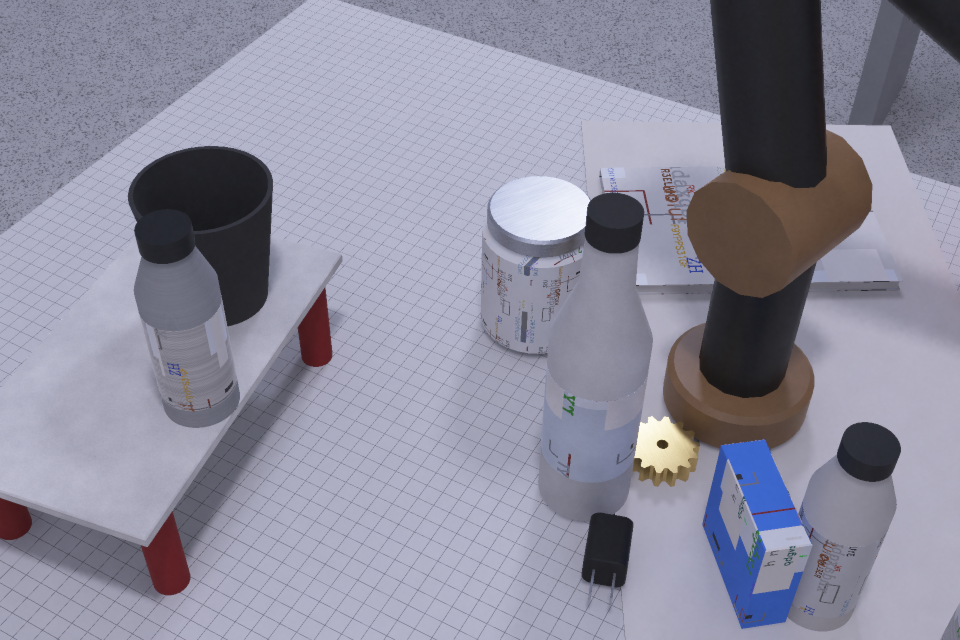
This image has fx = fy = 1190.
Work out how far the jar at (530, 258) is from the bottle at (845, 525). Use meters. 0.279 m
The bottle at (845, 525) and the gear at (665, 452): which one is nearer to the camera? the bottle
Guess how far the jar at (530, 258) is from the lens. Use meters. 0.806 m
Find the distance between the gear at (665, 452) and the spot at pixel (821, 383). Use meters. 0.145 m
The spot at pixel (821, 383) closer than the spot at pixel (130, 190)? no
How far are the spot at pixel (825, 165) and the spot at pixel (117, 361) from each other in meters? 0.447 m
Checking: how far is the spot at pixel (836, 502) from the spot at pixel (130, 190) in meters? 0.451 m
